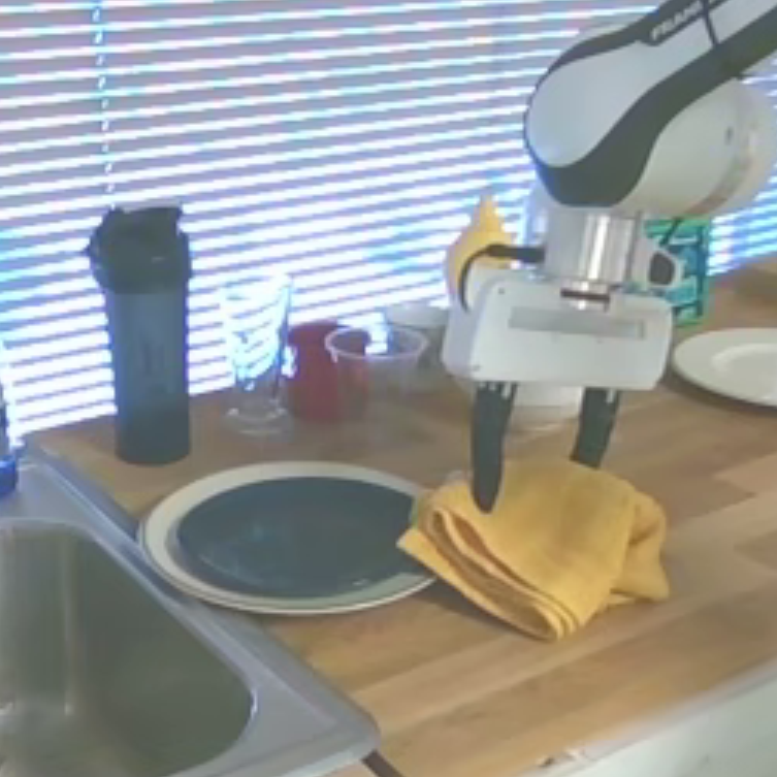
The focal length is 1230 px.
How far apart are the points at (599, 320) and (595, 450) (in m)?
0.104
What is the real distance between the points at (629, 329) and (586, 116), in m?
0.241
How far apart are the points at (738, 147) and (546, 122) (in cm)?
12.7
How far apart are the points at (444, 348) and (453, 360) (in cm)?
1.5
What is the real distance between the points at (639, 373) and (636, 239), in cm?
11.4
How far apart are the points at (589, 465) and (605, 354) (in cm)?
8.9
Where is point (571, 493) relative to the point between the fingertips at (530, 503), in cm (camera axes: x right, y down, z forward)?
3.6, -0.7, 1.7
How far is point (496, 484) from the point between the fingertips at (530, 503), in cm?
5.2
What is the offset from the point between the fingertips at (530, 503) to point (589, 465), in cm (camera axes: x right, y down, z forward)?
4.7, -2.9, 0.5
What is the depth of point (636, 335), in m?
0.940
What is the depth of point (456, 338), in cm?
88.0
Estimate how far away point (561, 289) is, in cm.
89.3
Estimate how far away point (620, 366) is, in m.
0.939
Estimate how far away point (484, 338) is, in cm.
87.1
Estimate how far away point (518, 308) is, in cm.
88.2
